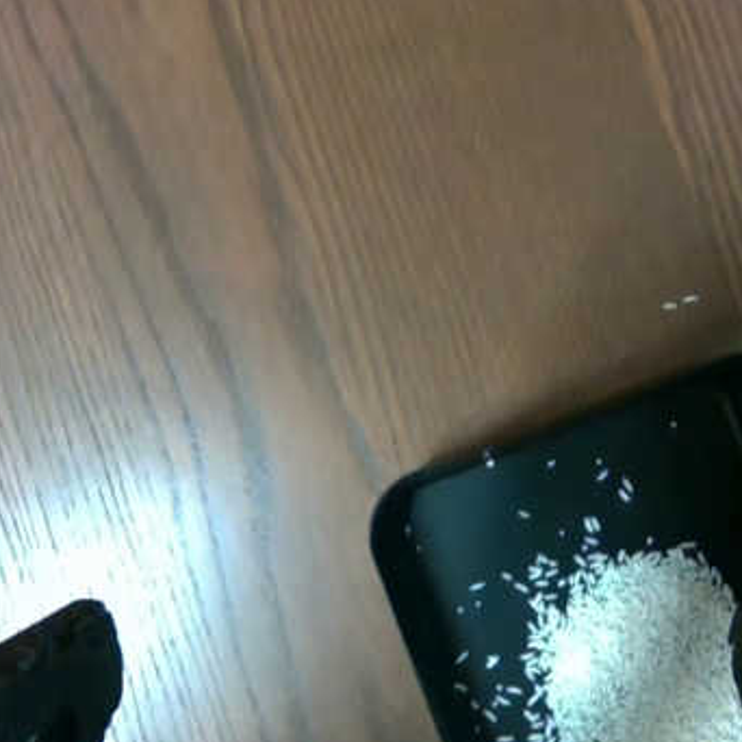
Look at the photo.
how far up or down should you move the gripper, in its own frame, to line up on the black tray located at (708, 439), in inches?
The gripper should go 3.6 in down.
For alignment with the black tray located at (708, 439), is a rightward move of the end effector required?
yes
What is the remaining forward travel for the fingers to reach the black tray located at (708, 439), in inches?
About 8.2 in, forward only.
